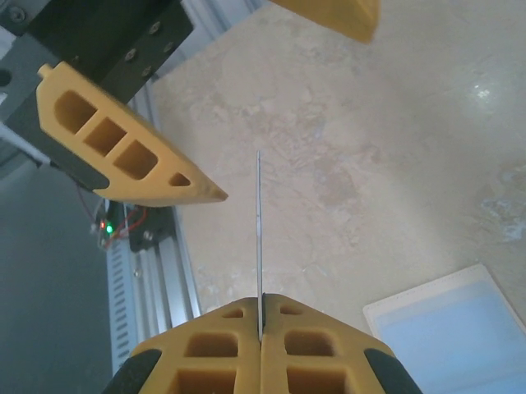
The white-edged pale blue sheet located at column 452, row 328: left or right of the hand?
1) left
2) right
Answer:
2
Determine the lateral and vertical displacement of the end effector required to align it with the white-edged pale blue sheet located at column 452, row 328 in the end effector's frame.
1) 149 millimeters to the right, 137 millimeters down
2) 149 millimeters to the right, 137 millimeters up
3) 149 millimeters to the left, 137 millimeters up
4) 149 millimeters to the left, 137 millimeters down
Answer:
1
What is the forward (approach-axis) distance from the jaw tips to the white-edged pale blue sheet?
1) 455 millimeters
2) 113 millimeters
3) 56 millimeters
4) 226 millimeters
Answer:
2
